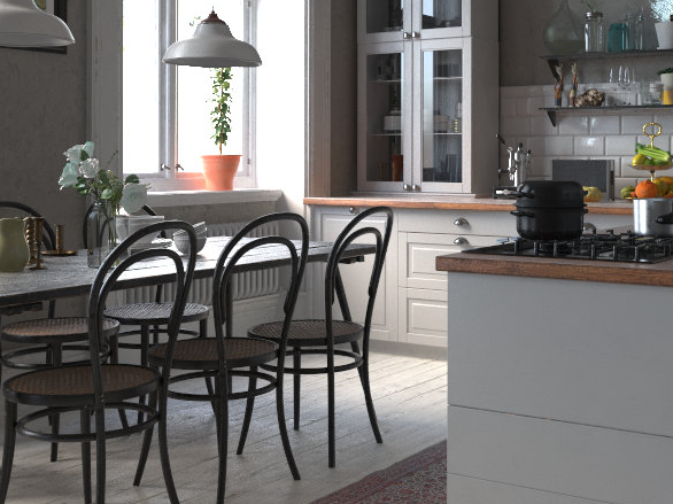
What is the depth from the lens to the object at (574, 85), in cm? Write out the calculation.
Edge pixels: (576, 61), (571, 106)
Real span across the view ≈ 26.0 cm
Apparent span = √((576 − 571)² + (106 − 61)²) = 45 px
Focal length ≈ 1020 px
Distance = focal length × real span / apparent span = 1020 × 26.0 / 45 = 589.3 cm
